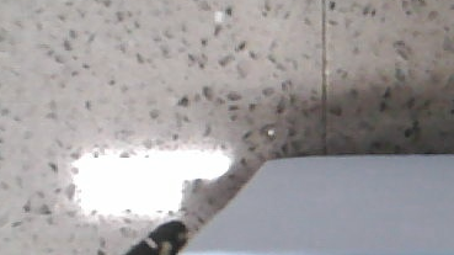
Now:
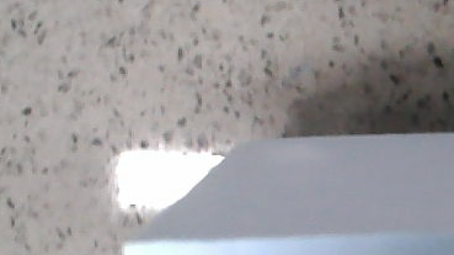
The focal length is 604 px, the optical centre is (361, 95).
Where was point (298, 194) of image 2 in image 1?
moved
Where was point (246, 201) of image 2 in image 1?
moved
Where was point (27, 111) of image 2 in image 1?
out of view
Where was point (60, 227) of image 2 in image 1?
out of view
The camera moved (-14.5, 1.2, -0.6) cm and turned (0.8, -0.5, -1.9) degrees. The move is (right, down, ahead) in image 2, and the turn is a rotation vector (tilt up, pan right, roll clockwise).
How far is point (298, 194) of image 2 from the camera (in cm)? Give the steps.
In image 1: it moved, so can't triangulate
Depth ≈ 8.5 cm
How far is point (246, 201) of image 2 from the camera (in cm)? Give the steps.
In image 1: it moved, so can't triangulate
Depth ≈ 8.3 cm
